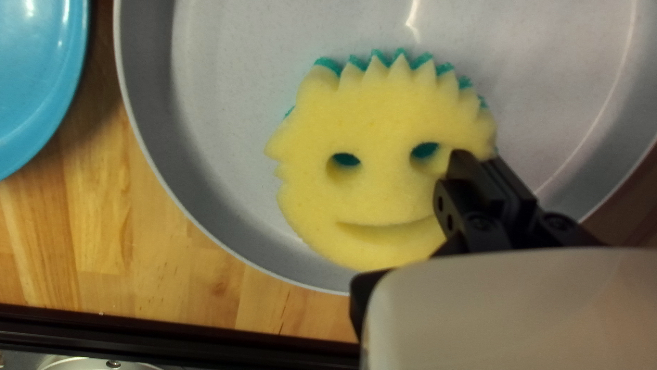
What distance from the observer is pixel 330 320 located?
272 millimetres

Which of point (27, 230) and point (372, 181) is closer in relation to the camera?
point (372, 181)

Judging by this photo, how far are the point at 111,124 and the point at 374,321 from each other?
17.6cm

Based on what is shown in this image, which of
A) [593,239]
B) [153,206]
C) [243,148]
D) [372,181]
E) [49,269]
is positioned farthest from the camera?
[49,269]

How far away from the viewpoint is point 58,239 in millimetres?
222

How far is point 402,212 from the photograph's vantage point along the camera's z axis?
0.164m

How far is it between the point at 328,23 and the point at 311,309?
0.193 metres

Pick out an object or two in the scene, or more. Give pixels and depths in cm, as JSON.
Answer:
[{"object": "yellow sponge", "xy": [383, 123], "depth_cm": 14.6}]

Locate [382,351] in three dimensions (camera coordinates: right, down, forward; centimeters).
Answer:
(1.0, 3.0, 6.5)

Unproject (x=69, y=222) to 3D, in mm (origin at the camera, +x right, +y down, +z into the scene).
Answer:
(-152, 23, 216)

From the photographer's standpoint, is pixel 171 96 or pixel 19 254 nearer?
pixel 171 96

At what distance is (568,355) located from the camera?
59 mm

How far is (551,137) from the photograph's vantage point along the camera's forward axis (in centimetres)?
19.9

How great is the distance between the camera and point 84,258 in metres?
0.230

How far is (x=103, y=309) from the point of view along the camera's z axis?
255 mm

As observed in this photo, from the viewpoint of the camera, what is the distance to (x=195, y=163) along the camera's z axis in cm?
19.2

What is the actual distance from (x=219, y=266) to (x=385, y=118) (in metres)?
0.155

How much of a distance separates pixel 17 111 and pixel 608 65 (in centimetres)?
29.1
